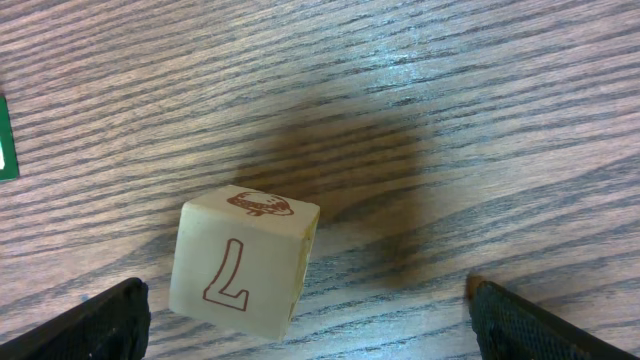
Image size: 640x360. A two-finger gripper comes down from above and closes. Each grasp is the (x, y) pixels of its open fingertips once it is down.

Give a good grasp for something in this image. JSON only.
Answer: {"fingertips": [[217, 147], [335, 316]]}

